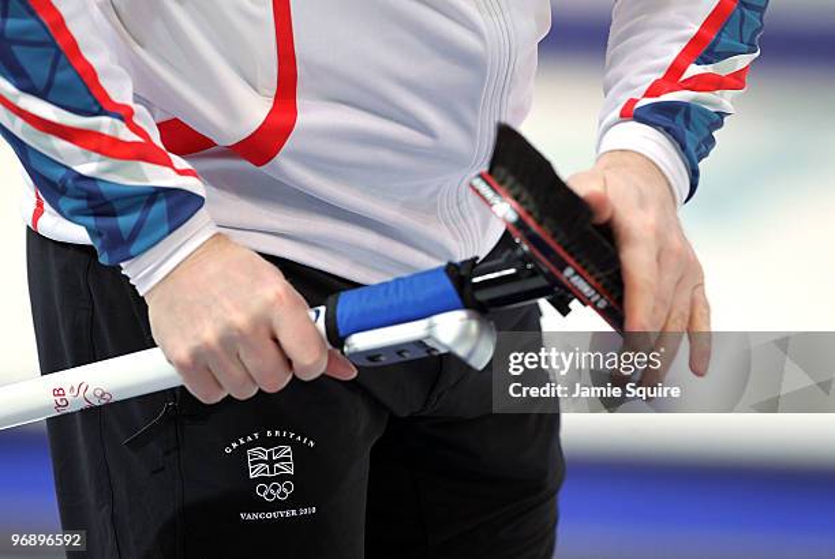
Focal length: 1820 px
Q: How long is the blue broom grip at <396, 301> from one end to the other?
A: about 0.09 m
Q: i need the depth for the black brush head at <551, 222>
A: about 1.30 m
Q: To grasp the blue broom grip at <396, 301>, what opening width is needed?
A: about 0.03 m
